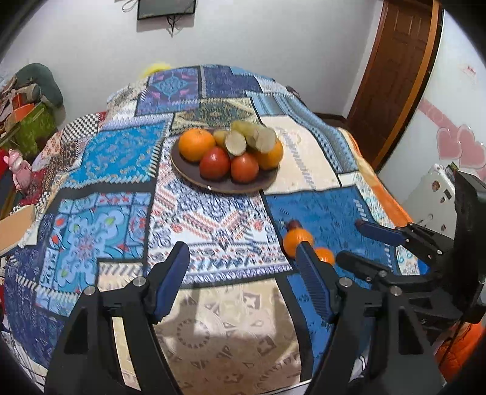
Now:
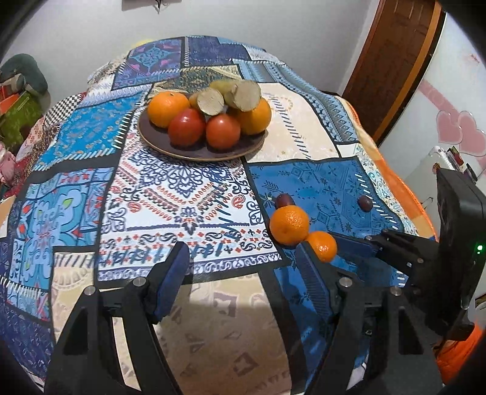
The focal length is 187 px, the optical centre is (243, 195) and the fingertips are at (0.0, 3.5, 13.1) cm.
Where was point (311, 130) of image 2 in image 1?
[317, 163]
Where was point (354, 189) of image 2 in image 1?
[351, 213]
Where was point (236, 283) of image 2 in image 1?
[259, 285]
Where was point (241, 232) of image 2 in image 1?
[261, 249]
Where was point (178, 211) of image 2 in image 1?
[213, 233]
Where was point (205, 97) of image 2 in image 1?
[231, 139]
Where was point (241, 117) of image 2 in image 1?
[260, 156]
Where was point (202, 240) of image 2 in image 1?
[233, 254]
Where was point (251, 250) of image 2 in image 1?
[270, 262]
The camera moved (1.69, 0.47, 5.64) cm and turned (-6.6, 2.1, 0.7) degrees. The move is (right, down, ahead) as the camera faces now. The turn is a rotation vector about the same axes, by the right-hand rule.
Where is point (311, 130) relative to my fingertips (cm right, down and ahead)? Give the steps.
In image 1: (317, 163)
Lens distortion: too large to triangulate
Estimated depth ~ 30.0 cm
Right of the camera ~ 12.0 cm
Down from the camera ~ -11.5 cm
Offset = (right, down, depth) - fingertips = (12.0, -11.5, 30.0) - (0.0, 3.5, 13.1) = (12.0, -15.0, 16.9) cm
Would closing now pinch that exact spot? no
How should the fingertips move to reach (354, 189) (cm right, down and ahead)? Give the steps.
In image 1: (351, 213)
Lens distortion: too large to triangulate
Estimated depth ~ 25.1 cm
Right of the camera ~ 16.9 cm
Down from the camera ~ -1.0 cm
Offset = (right, down, depth) - fingertips = (16.9, -1.0, 25.1) - (0.0, 3.5, 13.1) = (16.9, -4.5, 12.0) cm
Would closing now pinch that exact spot? no
